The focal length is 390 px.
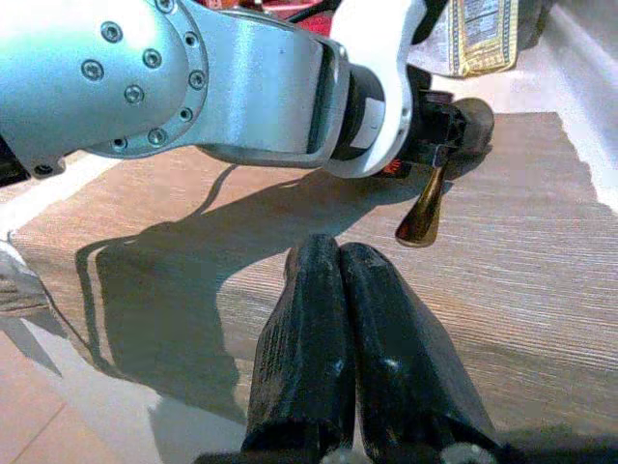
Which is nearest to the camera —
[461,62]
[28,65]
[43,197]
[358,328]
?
[358,328]

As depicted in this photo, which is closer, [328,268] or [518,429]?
[328,268]

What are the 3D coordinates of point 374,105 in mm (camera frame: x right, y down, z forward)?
(29, -55, 175)

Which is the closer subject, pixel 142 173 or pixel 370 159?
pixel 370 159

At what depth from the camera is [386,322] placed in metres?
0.066

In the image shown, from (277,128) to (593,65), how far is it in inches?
11.04

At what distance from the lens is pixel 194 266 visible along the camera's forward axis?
0.197m

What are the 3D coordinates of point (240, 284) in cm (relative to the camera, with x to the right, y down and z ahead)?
(-3.2, 2.7, 18.3)

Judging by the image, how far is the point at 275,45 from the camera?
135 millimetres

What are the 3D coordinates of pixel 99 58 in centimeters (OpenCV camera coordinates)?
(-6.0, -4.8, 11.1)

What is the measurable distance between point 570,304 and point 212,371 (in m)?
0.187

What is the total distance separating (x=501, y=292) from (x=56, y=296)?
0.253 meters

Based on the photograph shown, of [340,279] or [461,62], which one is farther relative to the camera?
[461,62]

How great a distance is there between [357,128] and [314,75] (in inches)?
1.36

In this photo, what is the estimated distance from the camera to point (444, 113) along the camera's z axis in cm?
19.8

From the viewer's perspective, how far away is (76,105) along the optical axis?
4.48 inches

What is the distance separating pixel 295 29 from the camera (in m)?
0.139

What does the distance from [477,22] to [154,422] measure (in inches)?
20.63

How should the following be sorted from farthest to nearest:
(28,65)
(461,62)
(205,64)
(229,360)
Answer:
(461,62), (229,360), (205,64), (28,65)

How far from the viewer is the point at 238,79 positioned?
0.135 m

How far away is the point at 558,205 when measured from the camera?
195 millimetres

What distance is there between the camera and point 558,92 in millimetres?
325

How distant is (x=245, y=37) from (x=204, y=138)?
37 millimetres
